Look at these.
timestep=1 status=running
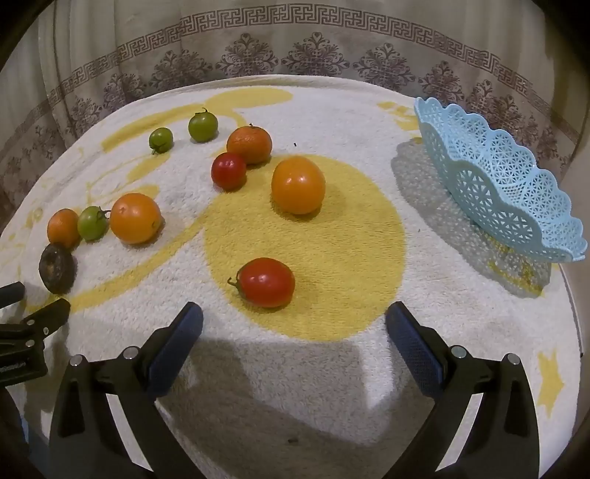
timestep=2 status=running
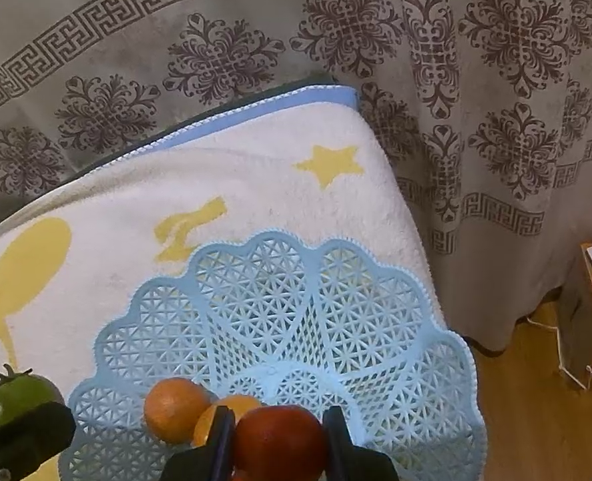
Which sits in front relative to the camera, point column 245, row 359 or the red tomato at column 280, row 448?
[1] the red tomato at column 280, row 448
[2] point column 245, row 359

1

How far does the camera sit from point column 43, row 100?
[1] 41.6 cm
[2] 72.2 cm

1

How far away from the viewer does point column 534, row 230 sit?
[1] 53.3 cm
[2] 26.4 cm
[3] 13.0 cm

1

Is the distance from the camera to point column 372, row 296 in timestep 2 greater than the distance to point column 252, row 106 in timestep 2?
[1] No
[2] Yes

1

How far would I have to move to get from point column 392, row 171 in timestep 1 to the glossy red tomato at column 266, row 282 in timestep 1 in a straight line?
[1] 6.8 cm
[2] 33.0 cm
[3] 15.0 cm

3

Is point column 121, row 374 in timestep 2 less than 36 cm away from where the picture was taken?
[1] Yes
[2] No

1

